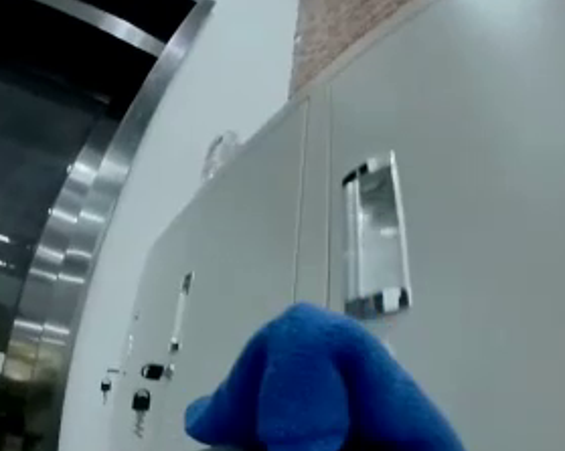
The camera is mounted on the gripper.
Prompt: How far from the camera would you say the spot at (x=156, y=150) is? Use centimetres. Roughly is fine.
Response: 93 cm

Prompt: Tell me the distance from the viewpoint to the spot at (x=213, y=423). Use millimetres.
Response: 98 mm

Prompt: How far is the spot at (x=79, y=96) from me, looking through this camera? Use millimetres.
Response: 1065 mm

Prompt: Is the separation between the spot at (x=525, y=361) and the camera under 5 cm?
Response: No

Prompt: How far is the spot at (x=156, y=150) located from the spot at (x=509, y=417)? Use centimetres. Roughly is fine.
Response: 102 cm

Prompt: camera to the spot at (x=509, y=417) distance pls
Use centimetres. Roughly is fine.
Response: 8 cm

